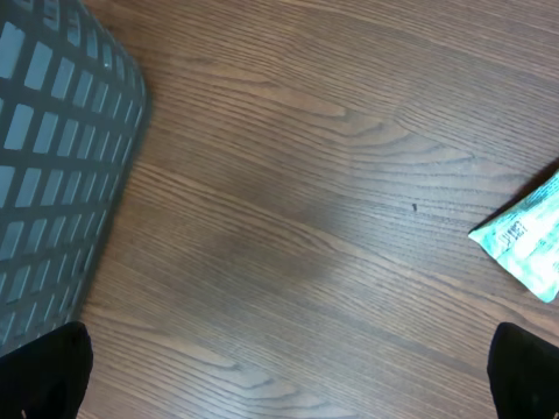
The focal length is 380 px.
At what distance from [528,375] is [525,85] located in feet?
1.22

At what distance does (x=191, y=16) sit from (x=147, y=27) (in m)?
0.05

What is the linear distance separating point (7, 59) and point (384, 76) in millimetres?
308

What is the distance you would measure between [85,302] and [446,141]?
1.366ft

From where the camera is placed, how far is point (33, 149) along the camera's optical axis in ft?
0.79

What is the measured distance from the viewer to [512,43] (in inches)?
14.10

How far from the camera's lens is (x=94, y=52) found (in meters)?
0.27

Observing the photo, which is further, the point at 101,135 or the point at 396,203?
the point at 396,203

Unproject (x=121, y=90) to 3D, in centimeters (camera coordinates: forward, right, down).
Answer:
(32.0, -13.3, -10.1)

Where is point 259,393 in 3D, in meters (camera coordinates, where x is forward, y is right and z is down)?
(0.395, -0.021, 0.194)

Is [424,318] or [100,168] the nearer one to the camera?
[100,168]

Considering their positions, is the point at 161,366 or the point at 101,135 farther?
the point at 161,366

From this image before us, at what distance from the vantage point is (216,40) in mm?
394

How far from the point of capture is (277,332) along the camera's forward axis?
1.282 ft

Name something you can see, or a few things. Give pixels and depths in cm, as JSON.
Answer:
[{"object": "teal sachet", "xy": [556, 227], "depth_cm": 33.3}]

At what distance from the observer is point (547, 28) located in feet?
1.16

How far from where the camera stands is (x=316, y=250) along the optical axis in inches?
15.13

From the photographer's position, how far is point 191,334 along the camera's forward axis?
402mm
